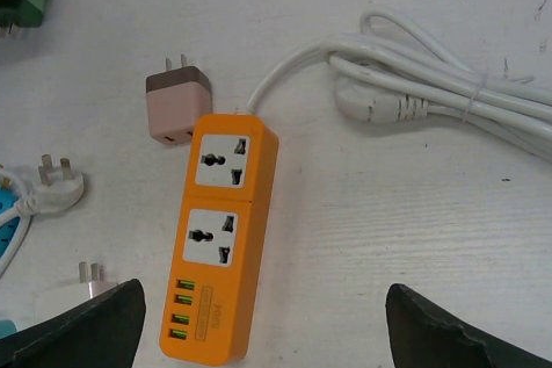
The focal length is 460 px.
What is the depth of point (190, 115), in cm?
30.6
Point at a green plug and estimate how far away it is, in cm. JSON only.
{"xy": [21, 11], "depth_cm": 37.0}
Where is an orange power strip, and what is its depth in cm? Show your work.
Position in the image: (211, 289)
Opposite edges: (200, 362), (239, 115)
Size in the image = √((239 - 200)² + (362 - 115)²) = 250 px
Physical size ≈ 15.6 cm
Depth = focal length · physical size / size in the image = 460 · 15.6 / 250 = 28.7 cm
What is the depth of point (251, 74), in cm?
32.5
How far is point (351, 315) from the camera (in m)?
0.28
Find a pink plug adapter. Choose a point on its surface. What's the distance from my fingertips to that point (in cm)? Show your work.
Where the fingertips would meet: pixel (264, 294), depth ≈ 14.9 cm
Pink plug adapter: pixel (179, 94), depth ≈ 30.9 cm
Ahead = object depth - fingertip depth = 30.9 - 14.9 = 16.0 cm
Right of the fingertips ≈ -6.5 cm
Down from the fingertips ≈ -11.8 cm
Straight-line distance = √(ahead² + right² + down²) = √(16.0² + (-6.5)² + (-11.8)²) = 20.9 cm
